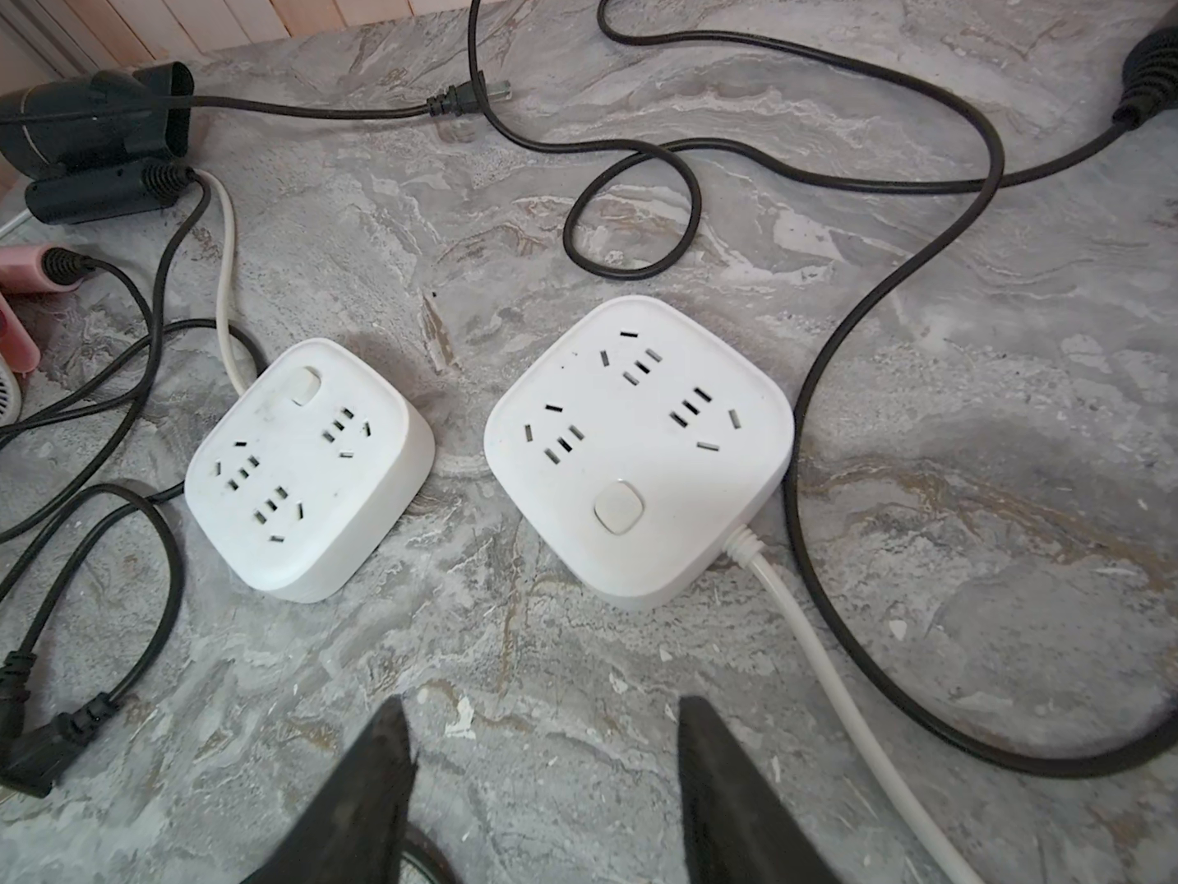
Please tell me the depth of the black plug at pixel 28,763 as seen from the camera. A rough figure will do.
23 cm.
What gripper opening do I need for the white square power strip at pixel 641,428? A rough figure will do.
10 cm.
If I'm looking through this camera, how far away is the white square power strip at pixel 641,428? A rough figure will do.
21 cm.
